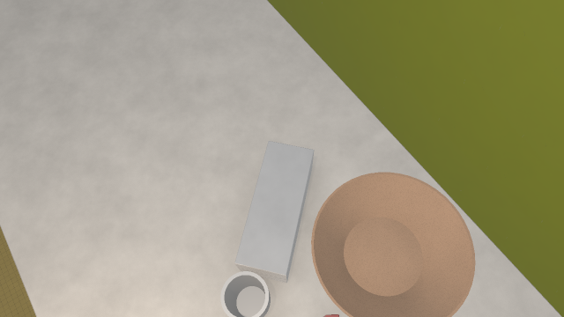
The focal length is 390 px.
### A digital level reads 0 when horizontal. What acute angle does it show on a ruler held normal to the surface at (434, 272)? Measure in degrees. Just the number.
40

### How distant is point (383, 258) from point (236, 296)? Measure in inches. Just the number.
9

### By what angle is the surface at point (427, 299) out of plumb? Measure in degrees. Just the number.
40

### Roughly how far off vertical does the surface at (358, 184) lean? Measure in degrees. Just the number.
37

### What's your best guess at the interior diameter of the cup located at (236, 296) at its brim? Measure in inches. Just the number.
2

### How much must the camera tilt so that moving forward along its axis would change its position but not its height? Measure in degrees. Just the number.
66

